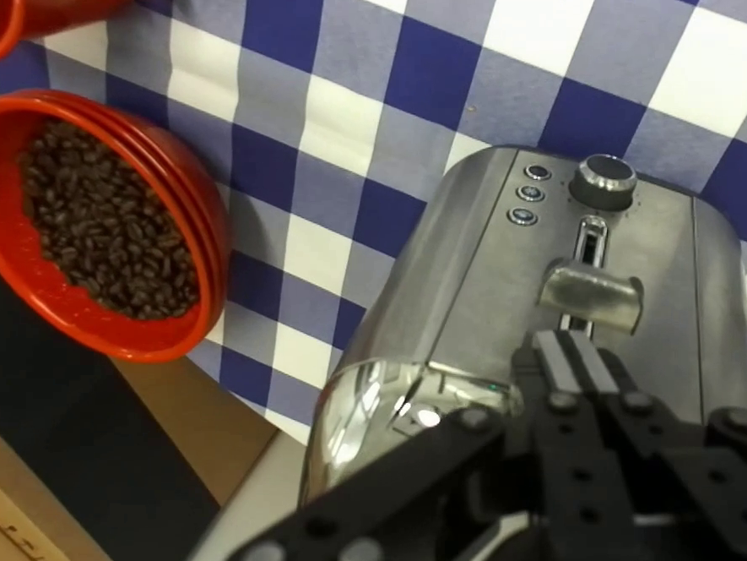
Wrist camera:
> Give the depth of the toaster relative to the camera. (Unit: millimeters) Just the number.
238
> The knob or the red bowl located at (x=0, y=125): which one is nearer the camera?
knob
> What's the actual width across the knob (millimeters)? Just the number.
24
